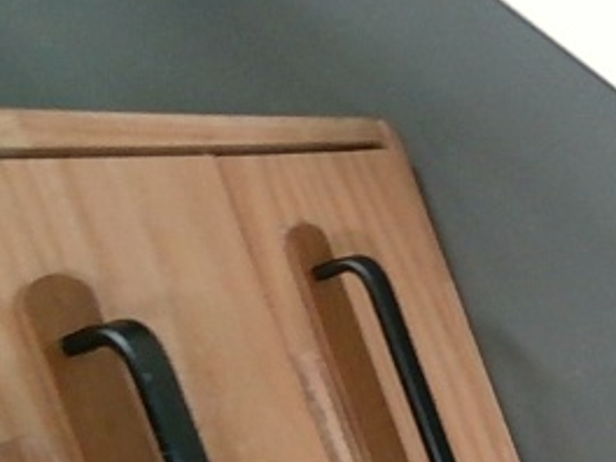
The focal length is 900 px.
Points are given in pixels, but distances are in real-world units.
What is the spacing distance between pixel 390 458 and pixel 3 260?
0.669 feet

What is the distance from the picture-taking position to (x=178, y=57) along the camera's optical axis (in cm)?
64.4

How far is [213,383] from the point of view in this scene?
1.200ft

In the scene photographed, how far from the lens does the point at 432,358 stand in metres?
0.493

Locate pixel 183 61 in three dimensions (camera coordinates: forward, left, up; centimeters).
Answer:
(64.2, 7.9, 11.2)

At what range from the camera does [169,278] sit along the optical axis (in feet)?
1.209

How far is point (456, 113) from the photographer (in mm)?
528

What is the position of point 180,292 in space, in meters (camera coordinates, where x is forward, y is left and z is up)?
(0.370, 0.048, -0.025)

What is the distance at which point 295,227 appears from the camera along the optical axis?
440 mm

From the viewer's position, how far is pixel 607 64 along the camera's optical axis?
469mm

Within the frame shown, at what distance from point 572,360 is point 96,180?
0.286m

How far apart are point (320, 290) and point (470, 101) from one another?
160 millimetres

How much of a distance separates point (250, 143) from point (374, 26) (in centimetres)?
15.3

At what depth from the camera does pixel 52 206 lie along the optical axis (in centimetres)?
34.0

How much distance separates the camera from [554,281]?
505 mm

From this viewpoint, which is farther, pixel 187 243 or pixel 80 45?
pixel 80 45

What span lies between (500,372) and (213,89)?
0.268 meters

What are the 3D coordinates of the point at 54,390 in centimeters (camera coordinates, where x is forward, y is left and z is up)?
(30.9, 8.0, -5.2)

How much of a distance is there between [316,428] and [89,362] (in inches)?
4.62
